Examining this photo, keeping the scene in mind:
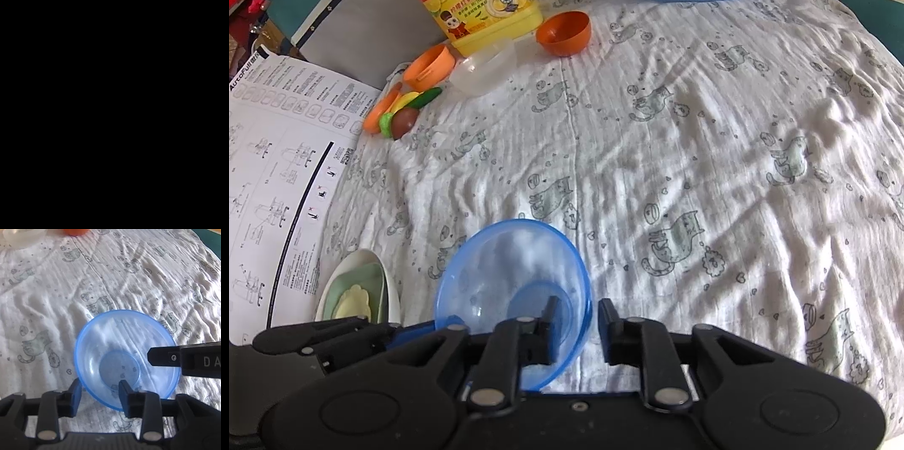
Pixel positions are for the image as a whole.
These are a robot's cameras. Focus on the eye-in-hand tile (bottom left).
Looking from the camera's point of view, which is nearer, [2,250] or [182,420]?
[182,420]

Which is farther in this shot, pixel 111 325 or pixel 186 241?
pixel 186 241

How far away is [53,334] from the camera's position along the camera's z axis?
206 millimetres

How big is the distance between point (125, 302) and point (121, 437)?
0.213m

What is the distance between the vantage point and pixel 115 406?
0.495 feet

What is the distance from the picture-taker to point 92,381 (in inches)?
6.80

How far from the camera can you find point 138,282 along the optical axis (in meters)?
0.281

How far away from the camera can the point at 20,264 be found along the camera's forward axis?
257 millimetres

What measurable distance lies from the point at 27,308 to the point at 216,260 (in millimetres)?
484

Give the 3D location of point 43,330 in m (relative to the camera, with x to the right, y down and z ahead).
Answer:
(-0.081, -0.011, 0.206)

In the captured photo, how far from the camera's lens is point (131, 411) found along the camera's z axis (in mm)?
98

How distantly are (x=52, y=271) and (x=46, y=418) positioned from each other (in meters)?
0.249

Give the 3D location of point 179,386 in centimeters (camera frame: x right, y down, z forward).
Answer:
(8.5, 5.8, 20.4)

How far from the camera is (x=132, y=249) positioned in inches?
13.03

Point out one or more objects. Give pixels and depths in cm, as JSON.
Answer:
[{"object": "white cloth", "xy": [121, 265], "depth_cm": 29.8}]

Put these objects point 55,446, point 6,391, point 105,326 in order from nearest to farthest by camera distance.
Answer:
1. point 55,446
2. point 6,391
3. point 105,326

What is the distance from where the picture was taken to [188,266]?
1.120 ft

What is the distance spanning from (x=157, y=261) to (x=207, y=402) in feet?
0.881
